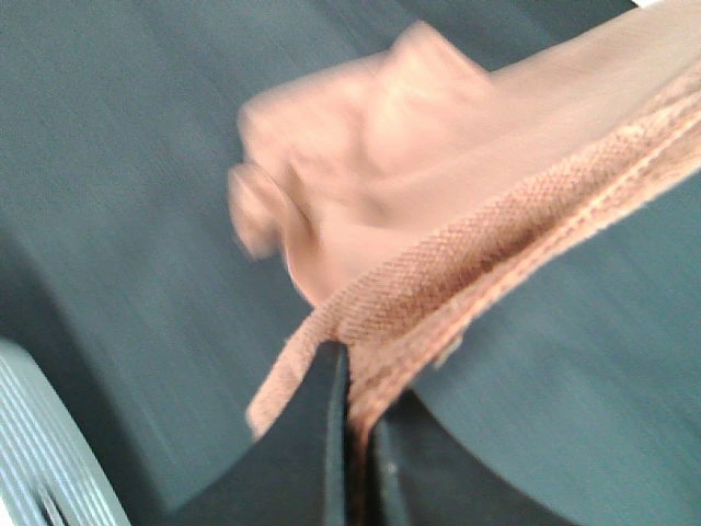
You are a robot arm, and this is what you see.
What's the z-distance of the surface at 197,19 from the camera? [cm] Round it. I'd estimate 54 centimetres.
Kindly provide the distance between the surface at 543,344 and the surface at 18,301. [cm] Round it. Approximately 45 centimetres.
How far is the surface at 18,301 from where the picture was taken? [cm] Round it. 47 centimetres from the camera.
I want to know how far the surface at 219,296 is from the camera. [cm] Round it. Maybe 47 centimetres.
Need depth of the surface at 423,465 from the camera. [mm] Roughly 72 millimetres.
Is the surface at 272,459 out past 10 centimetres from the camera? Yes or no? No
